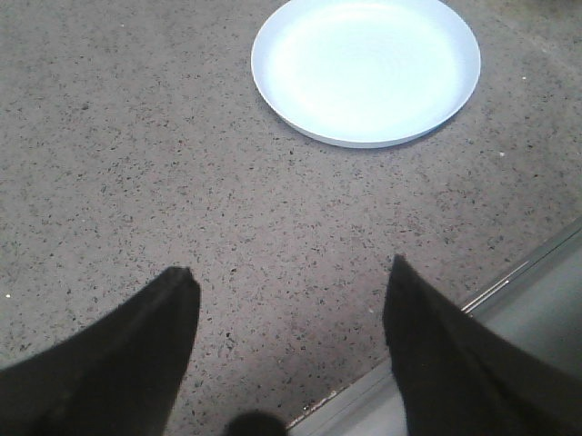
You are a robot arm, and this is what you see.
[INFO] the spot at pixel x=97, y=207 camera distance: 12.9 inches
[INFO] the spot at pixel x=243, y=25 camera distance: 16.6 inches
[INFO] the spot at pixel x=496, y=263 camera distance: 11.3 inches
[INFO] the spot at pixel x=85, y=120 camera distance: 14.6 inches
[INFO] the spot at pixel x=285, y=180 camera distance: 13.0 inches
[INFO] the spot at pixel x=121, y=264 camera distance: 11.9 inches
